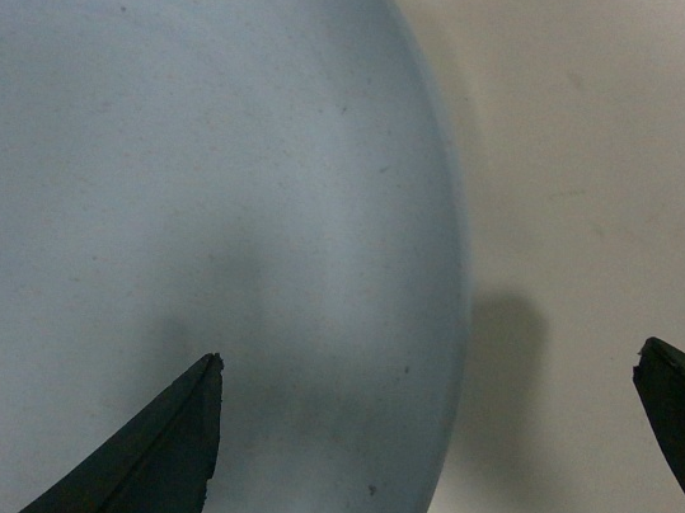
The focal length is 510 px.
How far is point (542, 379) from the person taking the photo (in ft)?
0.390

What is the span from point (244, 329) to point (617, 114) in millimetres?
108

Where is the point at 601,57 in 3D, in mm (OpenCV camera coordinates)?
(68, -52, 127)

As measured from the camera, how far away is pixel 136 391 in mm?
123

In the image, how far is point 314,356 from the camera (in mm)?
116

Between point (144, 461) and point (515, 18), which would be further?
point (515, 18)

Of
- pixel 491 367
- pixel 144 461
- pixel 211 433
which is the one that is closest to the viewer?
pixel 144 461

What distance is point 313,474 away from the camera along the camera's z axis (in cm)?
11.1

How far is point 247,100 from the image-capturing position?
12.6 centimetres

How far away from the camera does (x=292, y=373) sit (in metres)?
0.117

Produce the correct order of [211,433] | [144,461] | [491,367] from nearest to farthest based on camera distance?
1. [144,461]
2. [211,433]
3. [491,367]

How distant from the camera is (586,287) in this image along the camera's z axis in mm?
121

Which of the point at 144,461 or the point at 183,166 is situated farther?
the point at 183,166

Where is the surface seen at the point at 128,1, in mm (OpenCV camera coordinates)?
(-56, -68, 134)

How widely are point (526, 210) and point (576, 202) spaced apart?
13 millimetres

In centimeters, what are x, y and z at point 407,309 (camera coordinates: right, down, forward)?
(1.4, 1.2, 11.2)

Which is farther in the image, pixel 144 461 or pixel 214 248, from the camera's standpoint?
pixel 214 248

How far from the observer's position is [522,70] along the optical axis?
0.129 metres

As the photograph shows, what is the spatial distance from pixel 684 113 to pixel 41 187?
0.165 m

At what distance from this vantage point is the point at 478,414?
4.67 inches

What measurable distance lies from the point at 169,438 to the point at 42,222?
0.079m

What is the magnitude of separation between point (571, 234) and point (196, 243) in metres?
0.092

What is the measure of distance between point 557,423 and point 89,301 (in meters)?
0.116
